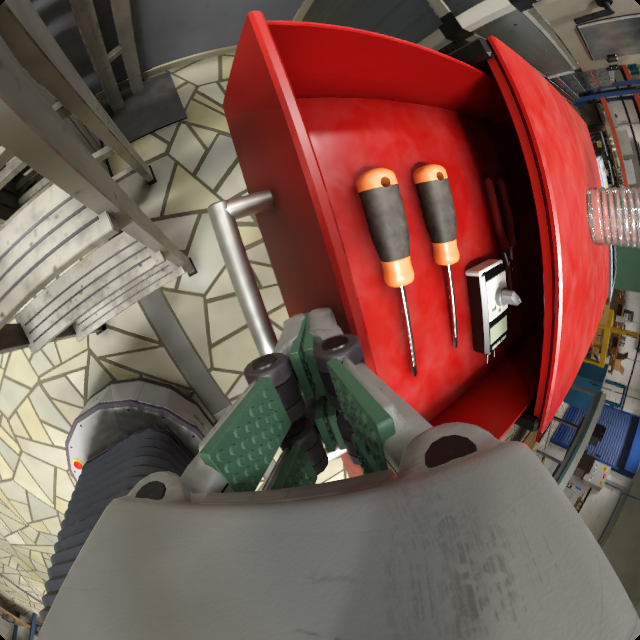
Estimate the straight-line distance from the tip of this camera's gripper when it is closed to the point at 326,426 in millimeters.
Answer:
31

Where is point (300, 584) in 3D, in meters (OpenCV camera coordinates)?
(-0.002, 0.029, 0.020)

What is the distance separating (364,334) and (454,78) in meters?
0.263

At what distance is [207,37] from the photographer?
22.09 inches

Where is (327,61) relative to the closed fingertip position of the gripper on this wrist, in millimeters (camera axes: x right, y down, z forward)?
(4, -204, 1)

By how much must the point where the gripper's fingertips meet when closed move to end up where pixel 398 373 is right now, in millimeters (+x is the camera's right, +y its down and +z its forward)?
(79, 31, 138)

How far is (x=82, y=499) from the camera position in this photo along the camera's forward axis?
40.0 cm

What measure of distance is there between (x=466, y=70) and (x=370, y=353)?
0.265 m

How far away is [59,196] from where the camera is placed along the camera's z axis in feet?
0.546

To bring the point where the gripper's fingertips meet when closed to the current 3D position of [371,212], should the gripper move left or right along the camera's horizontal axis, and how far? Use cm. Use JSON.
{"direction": "right", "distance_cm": 4.0}

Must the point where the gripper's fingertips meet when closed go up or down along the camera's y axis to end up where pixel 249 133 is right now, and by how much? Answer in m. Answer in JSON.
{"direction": "up", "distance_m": 0.135}

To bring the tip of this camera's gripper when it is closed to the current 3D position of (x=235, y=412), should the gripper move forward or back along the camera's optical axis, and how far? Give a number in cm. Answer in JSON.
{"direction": "back", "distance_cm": 6.2}

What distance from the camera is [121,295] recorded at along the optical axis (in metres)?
0.592

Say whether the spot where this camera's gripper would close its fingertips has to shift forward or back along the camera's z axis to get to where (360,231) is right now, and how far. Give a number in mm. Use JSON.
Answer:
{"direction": "forward", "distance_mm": 93}

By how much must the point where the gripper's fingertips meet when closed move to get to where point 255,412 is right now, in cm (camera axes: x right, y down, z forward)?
(-1.8, 0.1, -5.8)

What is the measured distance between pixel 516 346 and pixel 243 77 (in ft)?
1.624

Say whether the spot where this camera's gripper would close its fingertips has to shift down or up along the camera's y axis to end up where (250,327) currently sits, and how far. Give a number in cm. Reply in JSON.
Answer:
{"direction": "up", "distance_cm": 2.0}

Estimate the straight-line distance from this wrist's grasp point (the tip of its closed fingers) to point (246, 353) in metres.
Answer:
0.936

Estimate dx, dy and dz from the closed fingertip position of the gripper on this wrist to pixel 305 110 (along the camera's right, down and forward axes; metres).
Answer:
(-0.013, -0.200, 0.053)

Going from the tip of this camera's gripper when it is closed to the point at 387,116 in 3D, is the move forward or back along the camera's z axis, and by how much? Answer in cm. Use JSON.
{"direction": "forward", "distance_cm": 8.4}
